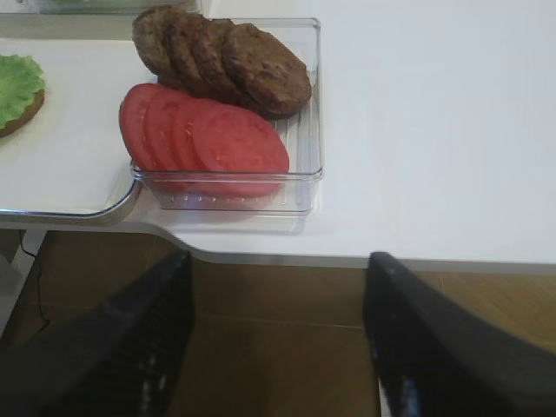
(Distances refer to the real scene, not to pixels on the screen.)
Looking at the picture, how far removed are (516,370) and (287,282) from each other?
1.169 m

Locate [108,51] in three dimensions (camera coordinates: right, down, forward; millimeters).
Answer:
(-181, -151, 449)

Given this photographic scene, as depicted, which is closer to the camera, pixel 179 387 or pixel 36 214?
pixel 36 214

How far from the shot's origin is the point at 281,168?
333 millimetres

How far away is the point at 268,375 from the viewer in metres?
1.061

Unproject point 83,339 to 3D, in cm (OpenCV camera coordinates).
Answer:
(-3.3, 2.4, 7.2)

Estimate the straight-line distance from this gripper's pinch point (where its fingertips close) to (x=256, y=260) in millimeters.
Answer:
192

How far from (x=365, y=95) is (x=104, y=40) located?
0.938 feet

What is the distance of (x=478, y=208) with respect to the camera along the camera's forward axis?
1.066 feet

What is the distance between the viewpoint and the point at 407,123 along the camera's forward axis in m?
0.379

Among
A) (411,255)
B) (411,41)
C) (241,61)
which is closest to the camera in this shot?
(411,255)

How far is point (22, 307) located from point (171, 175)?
1.116 metres

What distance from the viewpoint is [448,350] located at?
0.223 ft

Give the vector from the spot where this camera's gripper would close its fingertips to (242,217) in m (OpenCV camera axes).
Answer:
(-0.028, -0.008, 0.202)

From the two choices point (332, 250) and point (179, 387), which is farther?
point (179, 387)

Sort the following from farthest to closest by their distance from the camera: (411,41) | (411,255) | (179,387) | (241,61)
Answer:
1. (179,387)
2. (411,41)
3. (241,61)
4. (411,255)

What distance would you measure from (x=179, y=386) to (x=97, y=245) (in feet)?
1.598

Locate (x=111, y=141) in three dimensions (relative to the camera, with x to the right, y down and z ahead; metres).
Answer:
(-0.146, -0.047, 0.370)

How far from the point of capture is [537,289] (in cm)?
116.2

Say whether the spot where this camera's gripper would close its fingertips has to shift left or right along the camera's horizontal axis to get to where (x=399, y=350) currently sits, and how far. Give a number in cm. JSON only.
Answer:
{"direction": "right", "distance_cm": 2.6}

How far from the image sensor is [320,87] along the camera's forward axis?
390 mm

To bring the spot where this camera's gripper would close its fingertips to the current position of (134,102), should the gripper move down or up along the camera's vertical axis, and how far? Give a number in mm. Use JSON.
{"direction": "up", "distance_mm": 91}

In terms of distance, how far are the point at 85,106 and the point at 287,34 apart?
20.0 cm

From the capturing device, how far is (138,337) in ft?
0.264

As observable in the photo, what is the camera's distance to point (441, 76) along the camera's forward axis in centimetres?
41.7

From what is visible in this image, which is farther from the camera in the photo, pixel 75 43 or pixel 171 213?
pixel 75 43

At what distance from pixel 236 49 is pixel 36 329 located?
3.569 feet
